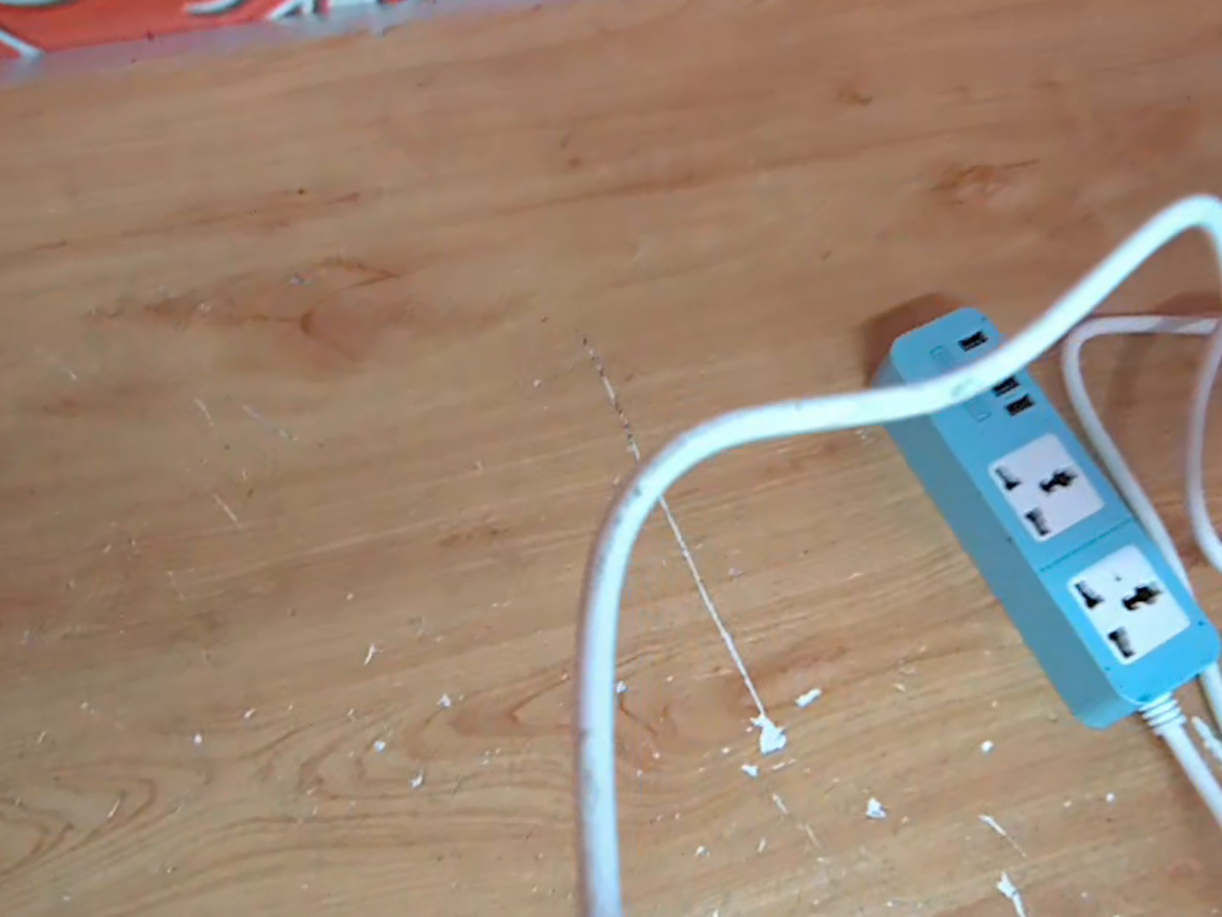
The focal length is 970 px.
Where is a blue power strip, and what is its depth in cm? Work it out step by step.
Pixel: (1108, 617)
Edge pixels: (990, 586), (1121, 500)
Span in pixels = √((1121 − 990)² + (586 − 500)²) = 157 px
Real span ≈ 5.7 cm
Distance = focal length × real span / span in pixels = 970 × 5.7 / 157 = 35.2 cm
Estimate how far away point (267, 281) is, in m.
0.424
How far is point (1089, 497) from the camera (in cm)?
37.7
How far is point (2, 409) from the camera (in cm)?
39.4
